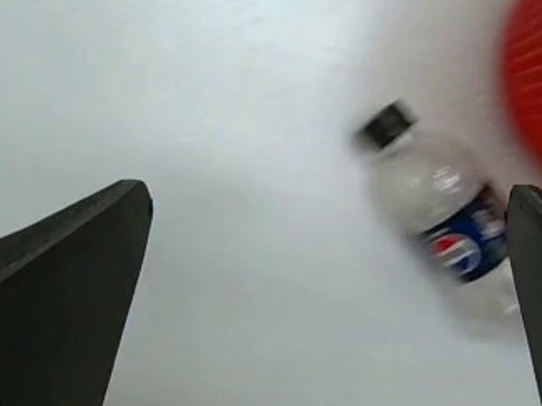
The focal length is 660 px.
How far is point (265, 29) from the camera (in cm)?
40.7
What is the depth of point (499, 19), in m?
0.45
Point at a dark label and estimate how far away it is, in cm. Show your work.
Position in the image: (466, 243)
Endpoints: (455, 213), (495, 266)
Size in pixels = sqrt((495 - 455)^2 + (266 - 213)^2) = 66 px
Physical size ≈ 3.9 cm
Depth = focal length * physical size / size in pixels = 660 * 3.9 / 66 = 39.0 cm
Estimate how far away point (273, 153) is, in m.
0.40
